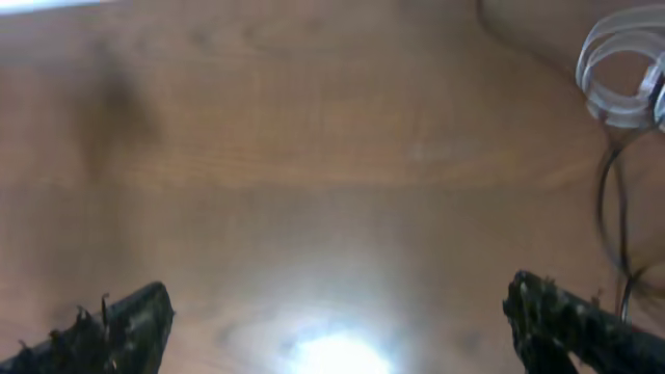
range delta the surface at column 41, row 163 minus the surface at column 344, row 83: 10.2 cm
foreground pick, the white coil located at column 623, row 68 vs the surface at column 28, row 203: the white coil located at column 623, row 68
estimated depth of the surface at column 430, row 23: 47.5 cm
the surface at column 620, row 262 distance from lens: 38.8 cm
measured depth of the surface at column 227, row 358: 47.7 cm
